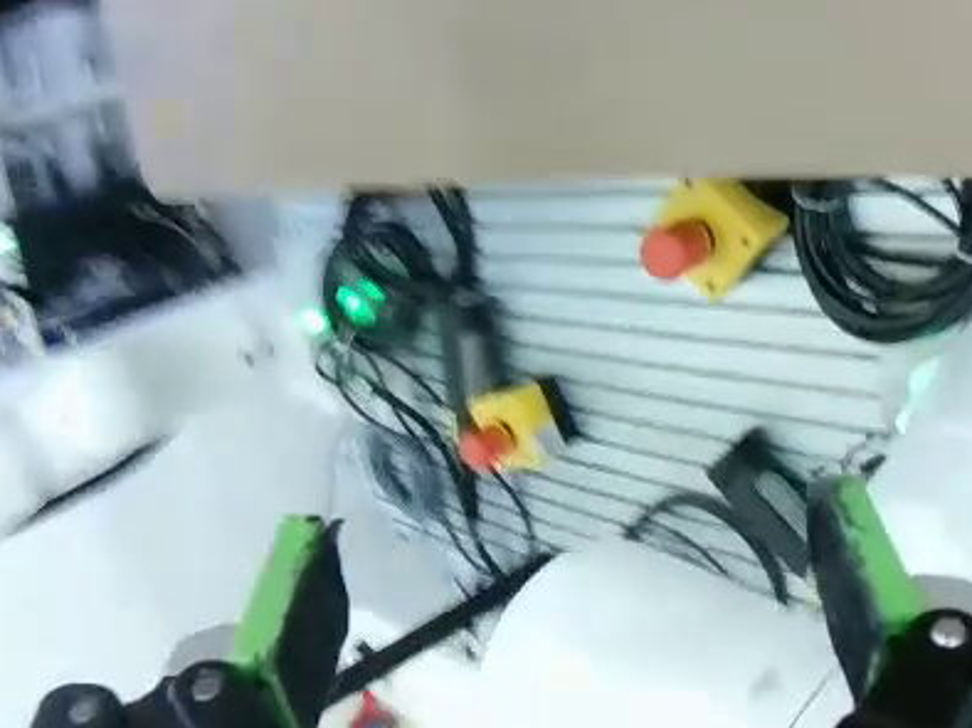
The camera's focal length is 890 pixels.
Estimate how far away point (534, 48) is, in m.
0.547
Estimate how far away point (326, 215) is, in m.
1.032
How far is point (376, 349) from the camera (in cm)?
94.1
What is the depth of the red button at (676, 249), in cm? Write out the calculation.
Real span ≈ 4.6 cm
Opposite edges: (642, 249), (711, 249)
Apparent span = 711 - 642 = 69 px
Distance = focal length · real span / apparent span = 890 · 4.6 / 69 = 59.3 cm
